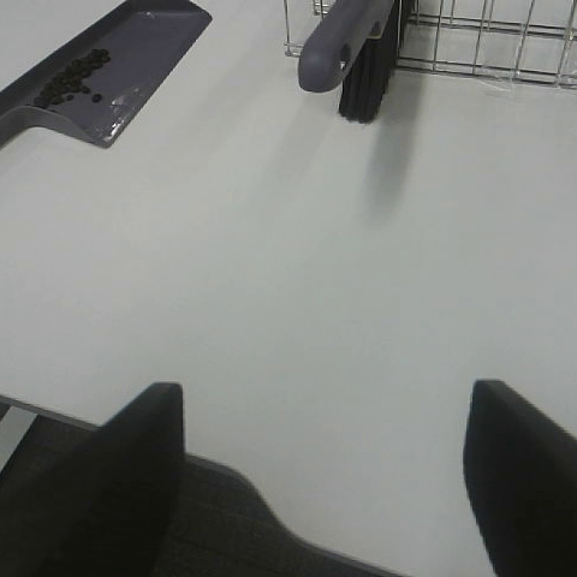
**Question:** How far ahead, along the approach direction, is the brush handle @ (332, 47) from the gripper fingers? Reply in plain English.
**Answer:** Depth-wise, along the approach, the brush handle @ (332, 47) lies in front of the fingers by 0.29 m.

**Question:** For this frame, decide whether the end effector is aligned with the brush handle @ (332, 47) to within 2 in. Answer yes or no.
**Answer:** No

